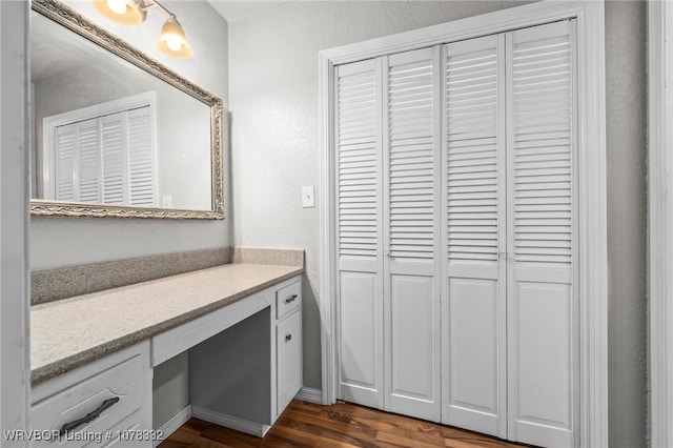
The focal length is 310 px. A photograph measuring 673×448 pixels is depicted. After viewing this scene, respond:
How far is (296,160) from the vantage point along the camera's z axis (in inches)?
77.1

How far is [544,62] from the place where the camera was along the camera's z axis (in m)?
1.50

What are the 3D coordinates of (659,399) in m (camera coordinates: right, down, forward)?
(1.37, 0.74, 1.31)

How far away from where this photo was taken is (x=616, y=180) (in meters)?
1.41

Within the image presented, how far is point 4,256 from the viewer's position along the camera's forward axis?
1.16 ft

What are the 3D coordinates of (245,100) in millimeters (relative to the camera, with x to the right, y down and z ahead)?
(-613, -833, 2088)

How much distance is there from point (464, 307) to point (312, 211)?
1.02m

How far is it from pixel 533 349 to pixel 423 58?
1623 mm

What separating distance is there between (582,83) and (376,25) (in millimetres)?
1090

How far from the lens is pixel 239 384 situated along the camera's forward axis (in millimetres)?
1632

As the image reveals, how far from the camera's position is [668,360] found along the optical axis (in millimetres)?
1274

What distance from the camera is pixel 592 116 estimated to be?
1.41 meters

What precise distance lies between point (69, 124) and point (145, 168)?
0.34m

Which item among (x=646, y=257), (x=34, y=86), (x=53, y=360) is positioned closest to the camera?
(x=53, y=360)

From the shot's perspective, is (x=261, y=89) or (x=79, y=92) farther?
(x=261, y=89)

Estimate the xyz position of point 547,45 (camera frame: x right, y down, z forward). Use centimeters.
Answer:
(102, -86, 150)

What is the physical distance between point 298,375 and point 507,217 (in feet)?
4.86

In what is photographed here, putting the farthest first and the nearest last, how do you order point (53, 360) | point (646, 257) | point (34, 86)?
1. point (646, 257)
2. point (34, 86)
3. point (53, 360)

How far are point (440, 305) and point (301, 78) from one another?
1.59m

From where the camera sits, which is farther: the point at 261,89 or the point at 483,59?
the point at 261,89

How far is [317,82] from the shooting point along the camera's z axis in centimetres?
191

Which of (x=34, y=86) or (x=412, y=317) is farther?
(x=412, y=317)

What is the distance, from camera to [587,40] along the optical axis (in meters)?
1.41
